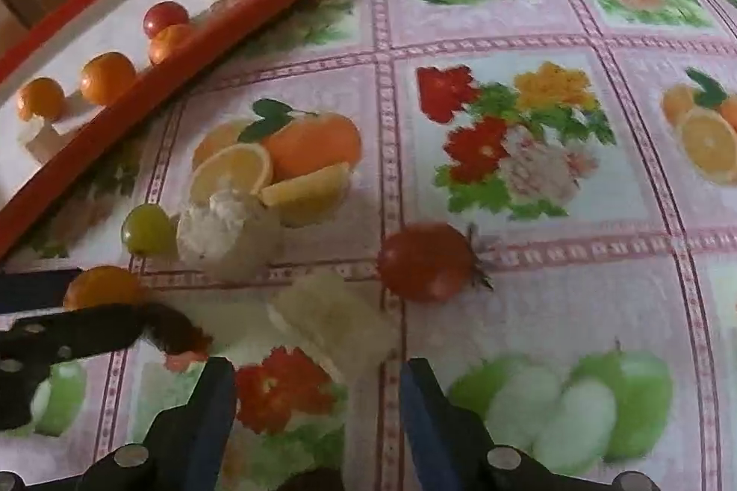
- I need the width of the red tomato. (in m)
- about 0.033 m
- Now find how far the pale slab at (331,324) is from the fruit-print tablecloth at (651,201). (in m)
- about 0.142 m
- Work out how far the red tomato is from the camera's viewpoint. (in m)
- about 0.145 m
